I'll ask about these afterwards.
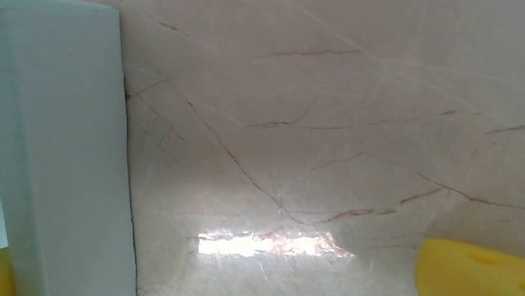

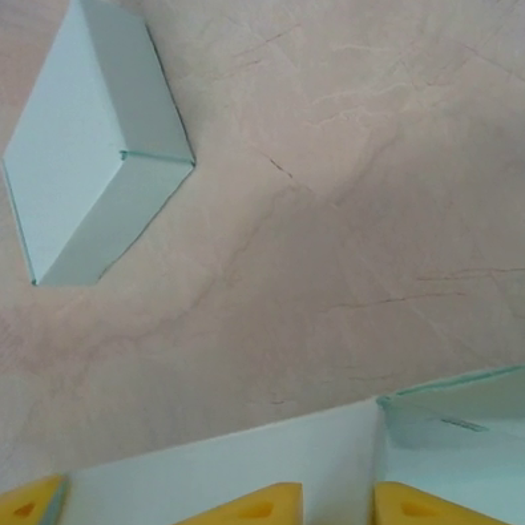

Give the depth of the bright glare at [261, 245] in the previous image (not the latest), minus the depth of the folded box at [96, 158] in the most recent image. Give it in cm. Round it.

-17 centimetres

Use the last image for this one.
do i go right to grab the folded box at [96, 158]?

No

